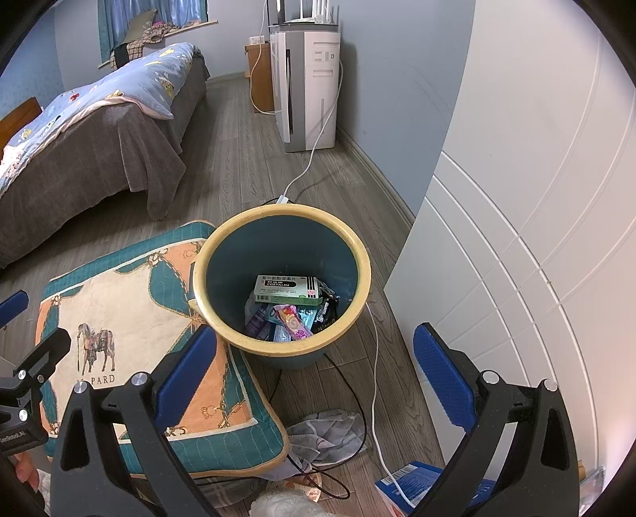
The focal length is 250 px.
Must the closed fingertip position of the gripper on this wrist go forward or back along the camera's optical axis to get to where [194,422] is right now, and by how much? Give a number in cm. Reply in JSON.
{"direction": "forward", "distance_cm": 10.2}

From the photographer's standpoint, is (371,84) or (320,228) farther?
(371,84)

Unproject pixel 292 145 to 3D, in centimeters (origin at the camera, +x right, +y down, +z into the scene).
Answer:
(-9.8, -51.9, 101.5)

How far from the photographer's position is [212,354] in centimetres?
10.0

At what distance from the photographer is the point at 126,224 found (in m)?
0.78

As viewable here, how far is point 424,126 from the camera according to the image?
20.63 inches

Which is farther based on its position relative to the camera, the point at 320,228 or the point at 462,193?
the point at 320,228

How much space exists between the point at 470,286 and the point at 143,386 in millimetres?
366

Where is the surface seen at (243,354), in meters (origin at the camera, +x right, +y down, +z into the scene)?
(-0.109, 0.144, 0.343)

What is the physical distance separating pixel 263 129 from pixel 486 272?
133.5 cm

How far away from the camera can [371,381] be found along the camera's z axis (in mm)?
487

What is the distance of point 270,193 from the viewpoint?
33.90 inches

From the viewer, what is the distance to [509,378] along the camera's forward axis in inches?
8.58

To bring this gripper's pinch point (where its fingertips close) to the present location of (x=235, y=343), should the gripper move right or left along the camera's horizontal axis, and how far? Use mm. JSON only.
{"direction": "left", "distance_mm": 96}

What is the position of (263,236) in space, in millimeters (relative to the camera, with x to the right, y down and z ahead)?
(-93, -43, 439)

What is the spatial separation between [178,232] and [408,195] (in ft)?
2.08

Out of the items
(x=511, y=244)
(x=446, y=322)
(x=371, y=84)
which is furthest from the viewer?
(x=371, y=84)

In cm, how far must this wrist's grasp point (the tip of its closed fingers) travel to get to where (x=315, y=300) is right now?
34.5

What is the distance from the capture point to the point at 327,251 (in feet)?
1.46

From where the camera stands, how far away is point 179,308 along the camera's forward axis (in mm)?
327

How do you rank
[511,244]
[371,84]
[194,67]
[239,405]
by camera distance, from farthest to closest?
[194,67] → [371,84] → [239,405] → [511,244]

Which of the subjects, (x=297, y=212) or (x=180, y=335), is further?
(x=297, y=212)

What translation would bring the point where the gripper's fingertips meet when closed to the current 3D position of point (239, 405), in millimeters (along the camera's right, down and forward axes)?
(-97, 148, 133)

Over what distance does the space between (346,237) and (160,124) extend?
2.824ft

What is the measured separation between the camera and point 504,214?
21.6cm

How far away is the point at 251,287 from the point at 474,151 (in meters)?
0.48

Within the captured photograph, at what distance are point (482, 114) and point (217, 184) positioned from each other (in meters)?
0.93
